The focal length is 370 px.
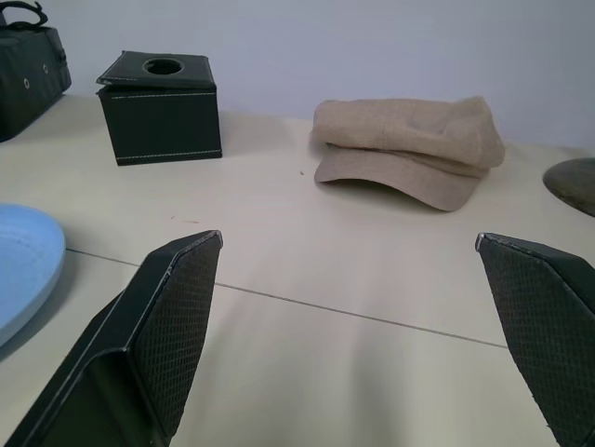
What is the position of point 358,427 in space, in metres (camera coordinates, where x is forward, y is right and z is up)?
(0.173, 0.031, -0.097)

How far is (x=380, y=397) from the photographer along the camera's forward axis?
0.187 metres

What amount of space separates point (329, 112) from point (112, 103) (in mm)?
233

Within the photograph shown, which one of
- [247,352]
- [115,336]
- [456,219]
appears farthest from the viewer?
[456,219]

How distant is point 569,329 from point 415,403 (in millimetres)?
138

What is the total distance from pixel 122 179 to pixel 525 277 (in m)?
0.392

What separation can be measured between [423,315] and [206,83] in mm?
312

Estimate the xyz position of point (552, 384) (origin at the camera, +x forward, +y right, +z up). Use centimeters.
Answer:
(7.1, 5.1, -3.1)

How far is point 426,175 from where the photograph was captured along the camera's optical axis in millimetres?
362

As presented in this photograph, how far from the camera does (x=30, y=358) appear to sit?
0.196m

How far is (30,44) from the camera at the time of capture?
1.643 ft

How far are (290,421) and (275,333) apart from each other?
5.5 centimetres

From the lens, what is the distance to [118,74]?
0.369m

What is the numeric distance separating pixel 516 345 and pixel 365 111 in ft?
1.230

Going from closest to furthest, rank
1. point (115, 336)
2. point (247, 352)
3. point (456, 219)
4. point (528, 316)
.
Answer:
point (115, 336)
point (528, 316)
point (247, 352)
point (456, 219)

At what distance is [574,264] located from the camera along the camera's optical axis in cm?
7.1

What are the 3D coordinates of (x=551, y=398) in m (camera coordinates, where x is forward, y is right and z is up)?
(0.071, 0.051, -0.034)

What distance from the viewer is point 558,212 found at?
363 mm

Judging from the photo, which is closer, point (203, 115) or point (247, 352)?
point (247, 352)

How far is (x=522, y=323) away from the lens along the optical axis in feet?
0.265

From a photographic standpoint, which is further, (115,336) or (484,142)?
(484,142)

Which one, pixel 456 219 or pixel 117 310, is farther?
pixel 456 219

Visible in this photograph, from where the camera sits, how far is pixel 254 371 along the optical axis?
197 millimetres
